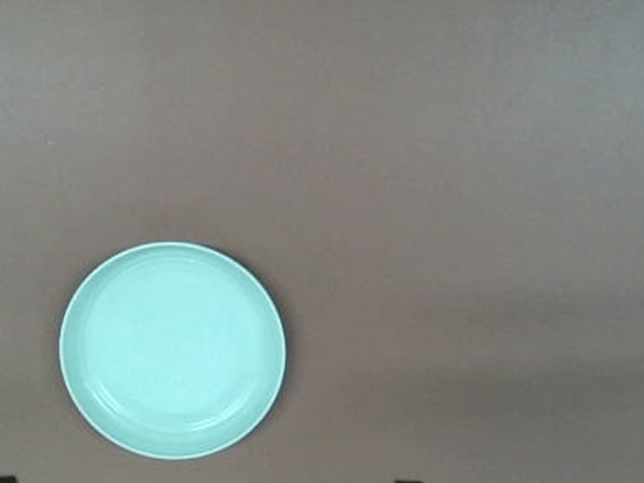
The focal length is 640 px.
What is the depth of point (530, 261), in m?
0.563
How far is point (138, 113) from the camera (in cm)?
54.7
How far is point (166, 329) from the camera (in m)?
0.573
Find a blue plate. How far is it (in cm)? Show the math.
Position in the image: (171, 331)
Opposite edges: (59, 350), (284, 350)
Size in pixels = 284 - 59 = 225 px
True size ~ 19.7 cm
Distance from the camera = focal length * true size / size in pixels = 640 * 19.7 / 225 = 56.0 cm
